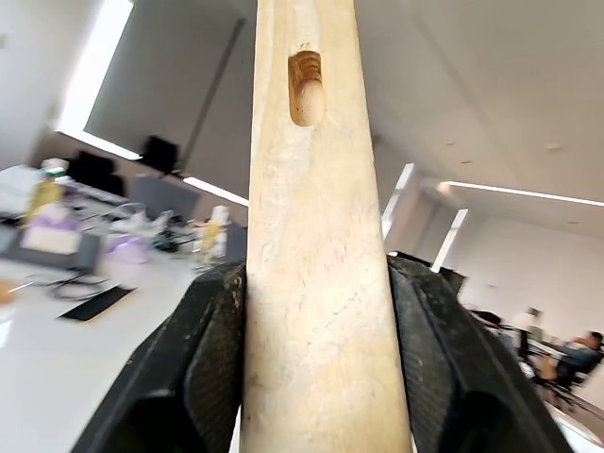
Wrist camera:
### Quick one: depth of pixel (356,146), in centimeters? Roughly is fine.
approximately 9 centimeters

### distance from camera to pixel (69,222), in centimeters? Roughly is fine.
approximately 73 centimeters

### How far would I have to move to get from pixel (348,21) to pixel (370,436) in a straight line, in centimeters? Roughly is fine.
approximately 13 centimeters

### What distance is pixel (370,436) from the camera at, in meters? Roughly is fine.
approximately 0.06 meters

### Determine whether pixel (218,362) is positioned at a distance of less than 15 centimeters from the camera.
yes

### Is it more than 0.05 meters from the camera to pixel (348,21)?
yes

